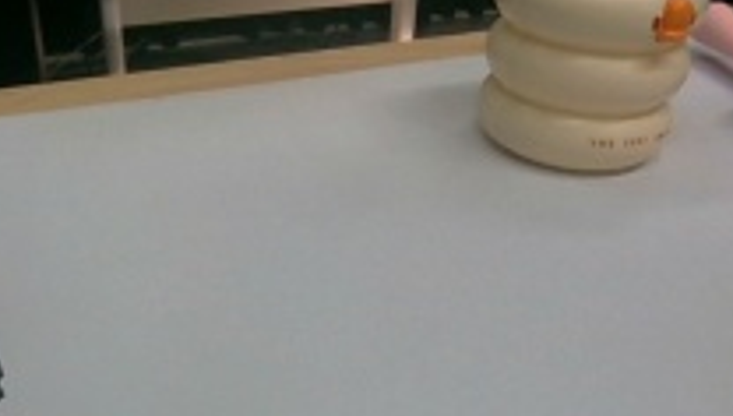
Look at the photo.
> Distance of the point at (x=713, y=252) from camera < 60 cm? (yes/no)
Yes
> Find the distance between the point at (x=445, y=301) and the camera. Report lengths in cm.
Roughly 31.0 cm.
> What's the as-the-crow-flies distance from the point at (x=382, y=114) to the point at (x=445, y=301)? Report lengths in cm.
About 18.1 cm.
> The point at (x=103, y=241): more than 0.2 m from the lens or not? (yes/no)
Yes
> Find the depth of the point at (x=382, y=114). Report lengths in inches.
18.2 in.
